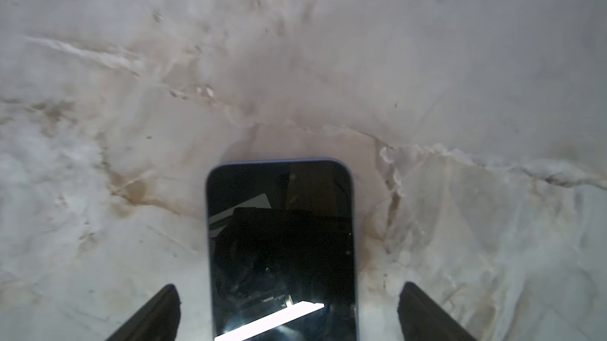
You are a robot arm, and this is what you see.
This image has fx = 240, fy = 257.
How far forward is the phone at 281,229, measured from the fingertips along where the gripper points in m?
0.029 m
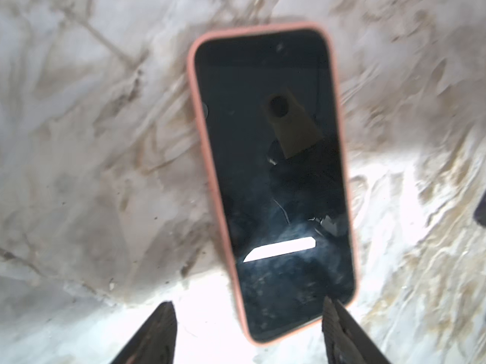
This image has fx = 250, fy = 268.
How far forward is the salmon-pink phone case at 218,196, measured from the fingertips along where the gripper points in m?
0.041 m
